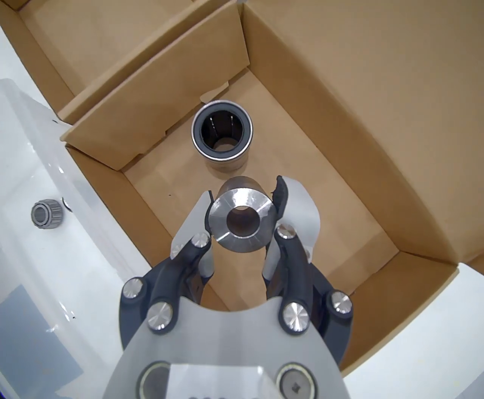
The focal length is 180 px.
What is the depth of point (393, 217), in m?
0.170
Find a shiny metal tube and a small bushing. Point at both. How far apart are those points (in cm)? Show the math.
Shiny metal tube: pixel (222, 129), depth ≈ 17.0 cm
Small bushing: pixel (46, 214), depth ≈ 20.6 cm
Difference in the image plane ≈ 23.3 cm
Depth difference = 20.6 - 17.0 = 3.6 cm
Straight-line distance = √(difference in the image plane² + depth difference²) = √(23.3² + 3.6²) = 23.6 cm
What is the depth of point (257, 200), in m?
0.102
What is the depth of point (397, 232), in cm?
17.9
